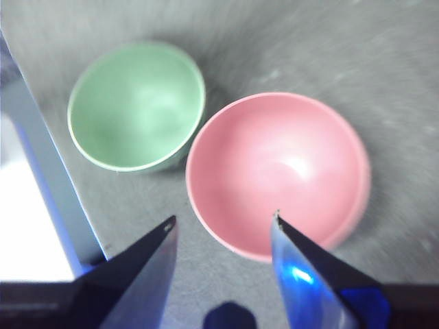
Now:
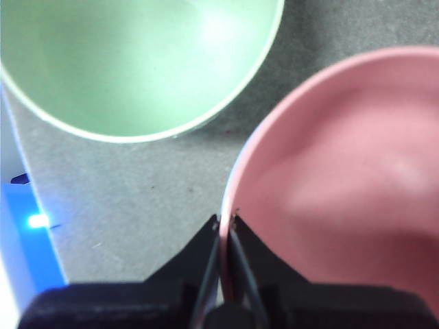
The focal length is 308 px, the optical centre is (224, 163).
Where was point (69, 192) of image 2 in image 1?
[114, 222]
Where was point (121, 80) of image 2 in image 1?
[137, 152]
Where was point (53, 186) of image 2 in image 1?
[105, 221]
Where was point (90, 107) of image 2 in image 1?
[124, 162]
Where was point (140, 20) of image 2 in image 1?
[143, 120]
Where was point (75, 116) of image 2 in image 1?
[118, 163]
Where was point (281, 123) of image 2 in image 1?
[210, 136]
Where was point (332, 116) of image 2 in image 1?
[240, 134]
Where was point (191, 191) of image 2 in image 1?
[186, 203]
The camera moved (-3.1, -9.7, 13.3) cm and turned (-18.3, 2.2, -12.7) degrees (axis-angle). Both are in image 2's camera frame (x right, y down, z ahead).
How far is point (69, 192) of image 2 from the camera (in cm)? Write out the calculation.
Match in image 1: (114, 222)
Lens distortion: small
Without the rotation = (114, 222) rotated by (18.3, -2.2, 12.7) degrees = (101, 96)
Disparity in y = 96 - 192 = -96 px
Pixels from centre = 96 - 163 = -67 px
Depth = (focal length * move down - pixels from centre * move ahead) / disparity = (308 * (-9.7) - (-67) * 13.3) / (-96) = (-2987.6 - (-891.1)) / (-96) = -2096.5 / (-96) = 21.8 cm
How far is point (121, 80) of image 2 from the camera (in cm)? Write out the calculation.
Match in image 1: (137, 152)
Lens distortion: small
Without the rotation = (137, 152) rotated by (18.3, -2.2, 12.7) degrees = (133, 26)
Disparity in y = 26 - 80 = -54 px
Pixels from centre = 26 - 163 = -137 px
Depth = (focal length * move down - pixels from centre * move ahead) / disparity = (308 * (-9.7) - (-137) * 13.3) / (-54) = (-2987.6 - (-1822.1)) / (-54) = -1165.5 / (-54) = 21.6 cm
